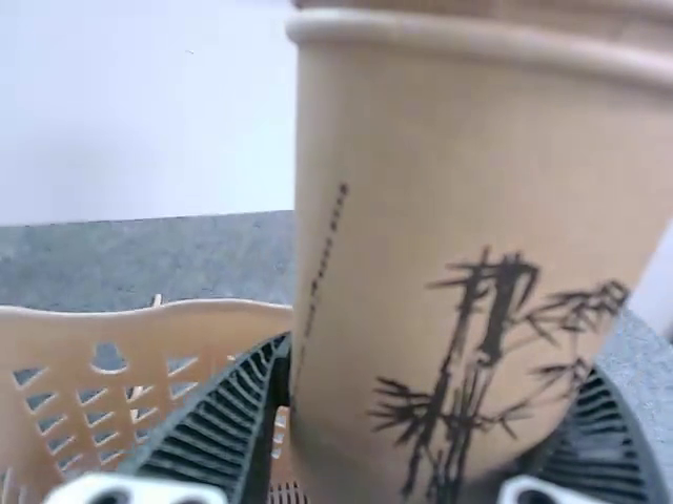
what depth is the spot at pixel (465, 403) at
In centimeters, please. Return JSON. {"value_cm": 7.7}
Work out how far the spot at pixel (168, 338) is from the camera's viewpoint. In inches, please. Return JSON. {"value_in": 8.5}
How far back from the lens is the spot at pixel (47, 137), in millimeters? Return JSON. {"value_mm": 388}
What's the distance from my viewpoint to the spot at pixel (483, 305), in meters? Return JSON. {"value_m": 0.068}
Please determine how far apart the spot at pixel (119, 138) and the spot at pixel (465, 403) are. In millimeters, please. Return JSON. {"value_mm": 415}
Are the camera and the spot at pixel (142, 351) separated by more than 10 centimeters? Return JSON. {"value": true}
